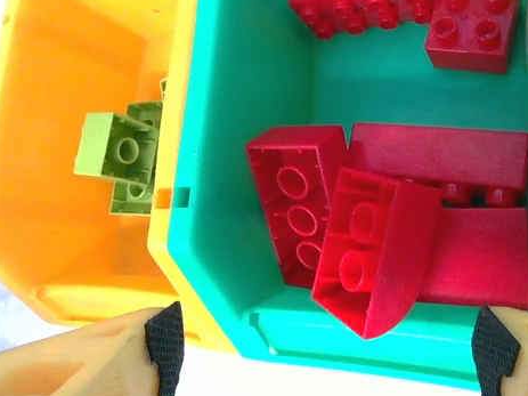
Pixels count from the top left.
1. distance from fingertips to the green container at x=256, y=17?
12.7 cm
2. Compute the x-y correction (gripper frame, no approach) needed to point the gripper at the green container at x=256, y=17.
2.7 cm to the left / 4.6 cm up
